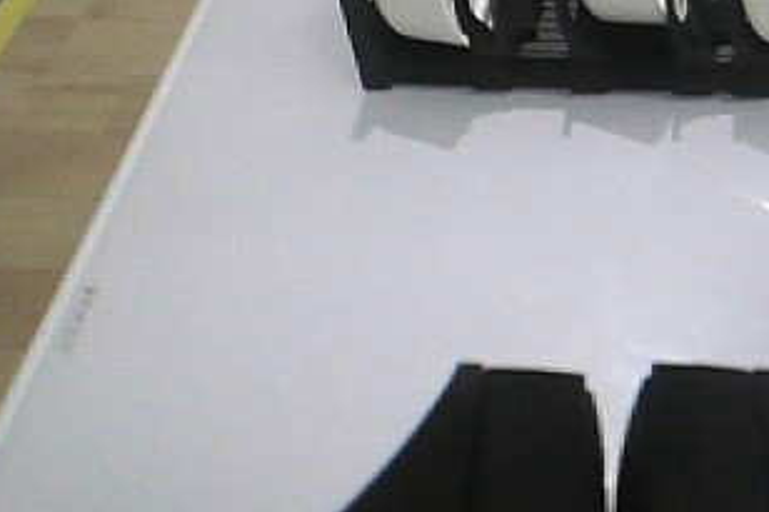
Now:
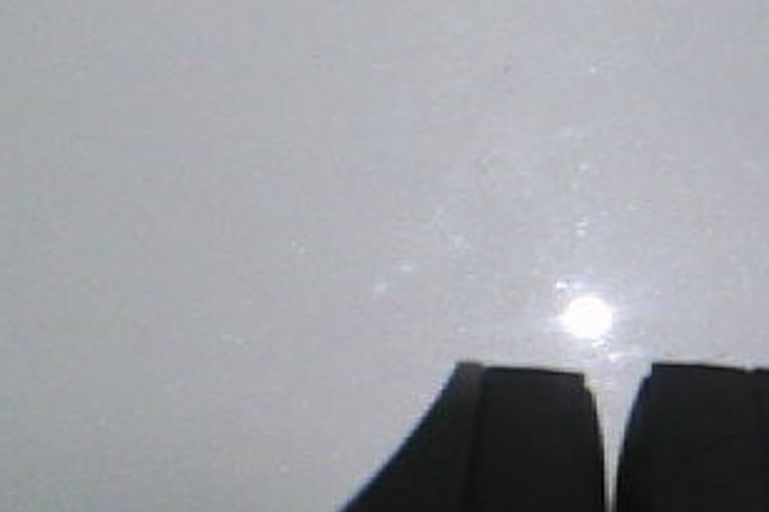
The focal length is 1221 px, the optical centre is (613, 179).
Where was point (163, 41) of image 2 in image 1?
[301, 506]
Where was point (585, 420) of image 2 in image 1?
on the gripper
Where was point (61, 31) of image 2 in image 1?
[218, 494]
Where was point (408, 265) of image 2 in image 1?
out of view
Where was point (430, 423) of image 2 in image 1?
on the gripper
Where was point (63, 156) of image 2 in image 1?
out of view
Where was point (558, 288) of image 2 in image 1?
out of view
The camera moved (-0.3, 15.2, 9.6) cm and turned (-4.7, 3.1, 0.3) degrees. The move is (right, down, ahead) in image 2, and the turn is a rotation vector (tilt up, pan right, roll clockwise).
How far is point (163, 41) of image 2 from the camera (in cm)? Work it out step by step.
Same point in image 1: (301, 506)
Lens distortion: small
With the camera's turn undone = (301, 506) rotated by (4.7, -3.1, -0.3) degrees = (238, 407)
Shift in y = 407 - 41 = 366 px
Pixels from centre = 407 - 179 = 228 px
Depth = (focal length · move down - pixels from centre · move ahead) / shift = (1221 · 15.2 - 228 · 9.6) / 366 = (18559.2 - 2188.8) / 366 = 16370.4 / 366 = 44.7 cm
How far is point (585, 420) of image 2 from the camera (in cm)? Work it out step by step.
Same point in image 1: it moves with the camera, so can't triangulate
Depth ≈ 10.3 cm
